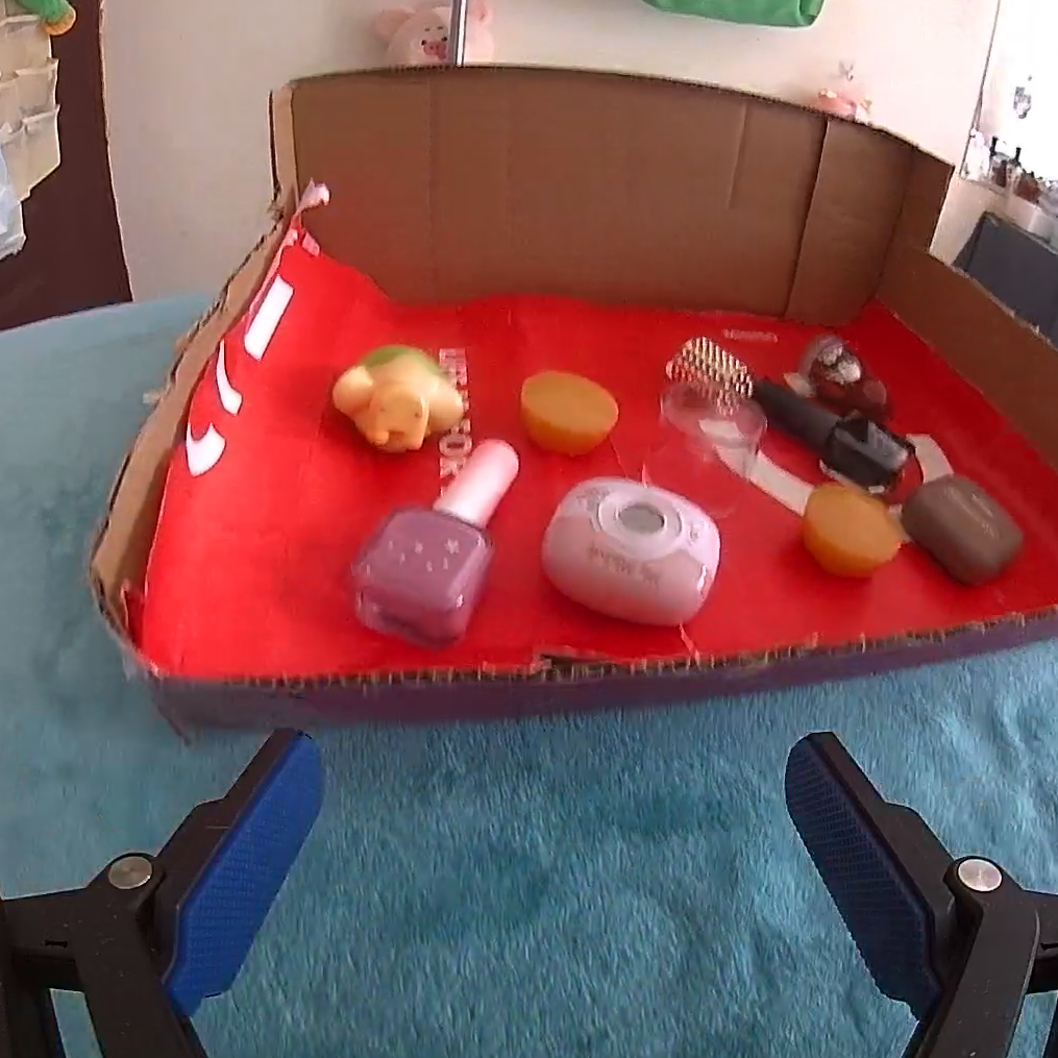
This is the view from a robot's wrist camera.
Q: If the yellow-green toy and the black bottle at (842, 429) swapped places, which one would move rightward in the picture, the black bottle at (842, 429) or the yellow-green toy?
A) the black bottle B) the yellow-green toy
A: B)
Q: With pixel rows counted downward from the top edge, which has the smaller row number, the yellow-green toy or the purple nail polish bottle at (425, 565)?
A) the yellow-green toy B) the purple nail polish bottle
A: A)
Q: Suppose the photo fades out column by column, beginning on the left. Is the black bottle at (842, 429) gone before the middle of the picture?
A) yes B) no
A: B)
